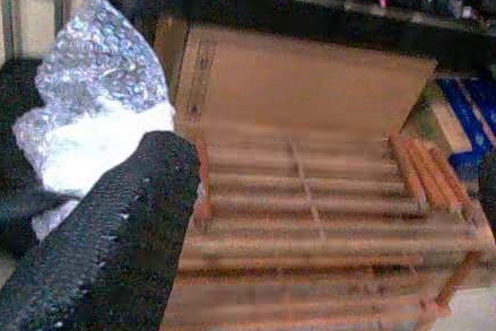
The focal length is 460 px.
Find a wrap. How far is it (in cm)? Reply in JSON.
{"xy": [96, 106], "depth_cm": 25.2}
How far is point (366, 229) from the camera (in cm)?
61.5
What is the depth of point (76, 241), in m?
0.060
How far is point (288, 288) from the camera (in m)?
0.894
